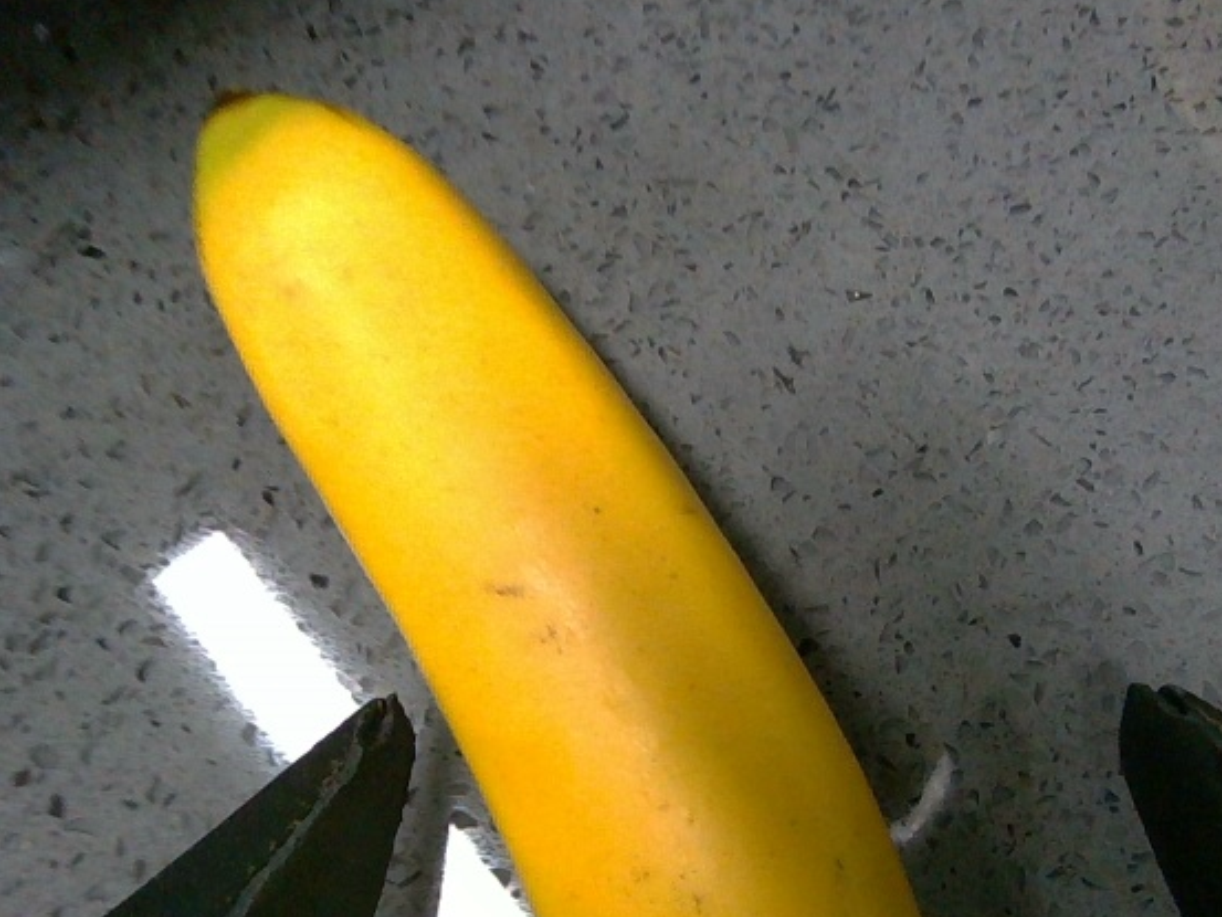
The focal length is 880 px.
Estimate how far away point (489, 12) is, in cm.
13.7
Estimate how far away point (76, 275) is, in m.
0.123
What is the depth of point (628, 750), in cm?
7.8
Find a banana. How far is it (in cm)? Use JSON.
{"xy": [683, 809], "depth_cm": 7.7}
